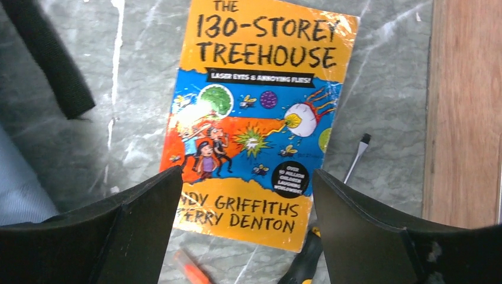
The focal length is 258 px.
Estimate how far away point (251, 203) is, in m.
0.215
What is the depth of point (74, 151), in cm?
22.3
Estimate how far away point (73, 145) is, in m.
0.222
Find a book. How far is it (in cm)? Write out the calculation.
Location: (261, 118)
Endpoints: (171, 103), (330, 134)
Apparent span = sqrt((330 - 171)^2 + (134 - 103)^2) = 162 px
Actual span: about 13.0 cm
Distance from the camera = focal length * actual span / apparent span = 258 * 13.0 / 162 = 20.7 cm
